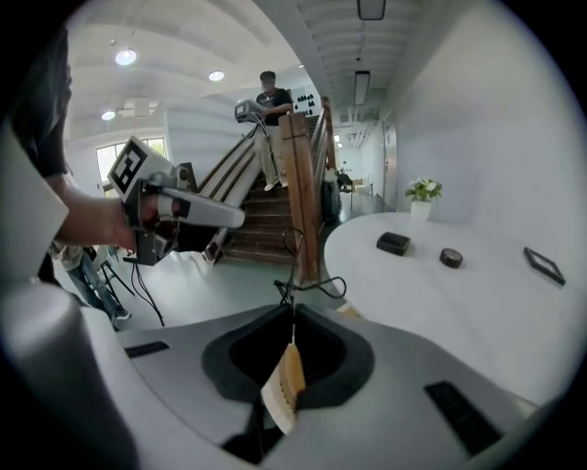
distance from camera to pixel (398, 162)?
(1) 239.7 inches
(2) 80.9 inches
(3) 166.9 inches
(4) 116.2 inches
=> (2)
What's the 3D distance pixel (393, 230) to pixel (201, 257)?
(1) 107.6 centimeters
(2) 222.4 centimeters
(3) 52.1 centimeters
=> (2)
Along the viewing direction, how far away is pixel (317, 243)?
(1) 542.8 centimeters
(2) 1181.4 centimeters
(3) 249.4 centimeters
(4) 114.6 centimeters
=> (4)
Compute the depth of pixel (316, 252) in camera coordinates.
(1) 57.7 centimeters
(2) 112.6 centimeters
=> (2)
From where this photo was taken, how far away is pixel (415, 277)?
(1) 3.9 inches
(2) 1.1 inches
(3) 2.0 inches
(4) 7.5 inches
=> (4)
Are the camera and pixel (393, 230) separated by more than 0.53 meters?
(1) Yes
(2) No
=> (2)
